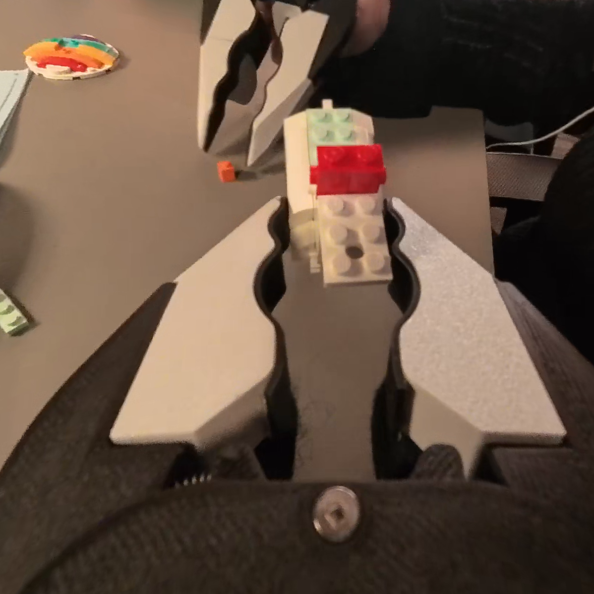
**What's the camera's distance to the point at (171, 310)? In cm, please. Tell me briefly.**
The camera sees the point at (171, 310) at a depth of 9.1 centimetres.

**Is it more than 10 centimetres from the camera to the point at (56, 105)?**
yes

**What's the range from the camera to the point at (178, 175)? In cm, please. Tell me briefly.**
From where the picture was taken, the point at (178, 175) is about 24.7 centimetres away.

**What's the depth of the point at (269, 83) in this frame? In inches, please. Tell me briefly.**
The point at (269, 83) appears at a camera distance of 9.0 inches.

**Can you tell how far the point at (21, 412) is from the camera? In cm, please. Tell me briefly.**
Relative to the camera, the point at (21, 412) sits at a depth of 17.0 centimetres.

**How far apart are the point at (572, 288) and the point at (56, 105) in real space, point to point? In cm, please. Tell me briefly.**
The point at (56, 105) lies at a distance from the point at (572, 288) of about 35.8 centimetres.

